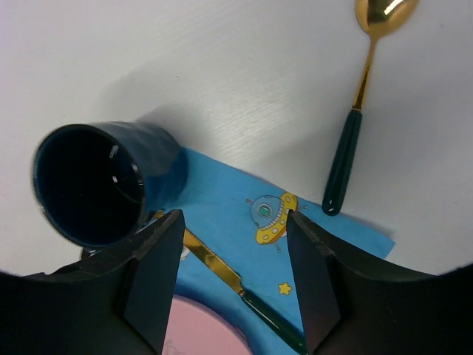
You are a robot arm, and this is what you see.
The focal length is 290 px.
### Can I get the width of the green handle seen at [338, 177] (mm)? No need to be exact.
15 mm.

### Is the green handle seen at [338, 177] farther from the camera than the dark handle seen at [281, 327], or is it the other way around?
[a] the dark handle
[b] the green handle
a

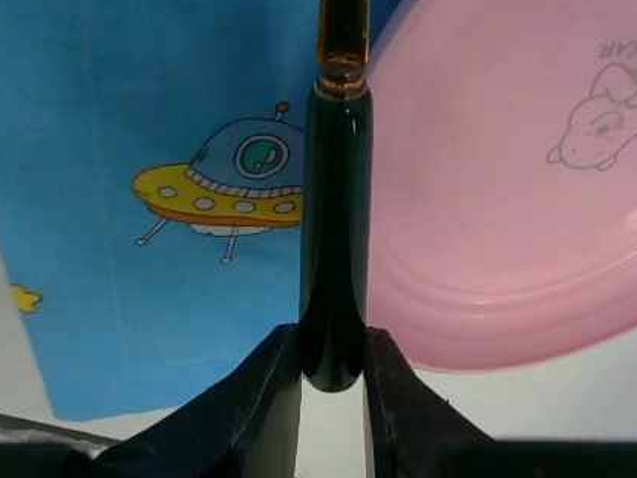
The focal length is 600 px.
### Can I get the width of the dark green handle (mm)? No need to be exact.
13 mm.

### Is the plate farther from the camera than the dark green handle, or is it the other way around?
[a] the dark green handle
[b] the plate
b

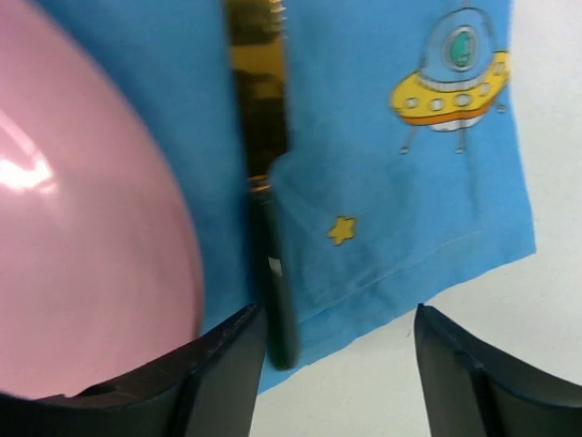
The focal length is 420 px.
### Can I get the width of the dark handle seen at [267, 248] (mm)? No need to be exact.
11 mm.

### Is the knife farther from the camera than the dark handle seen at [267, 248], or is it the other way around?
[a] the knife
[b] the dark handle
b

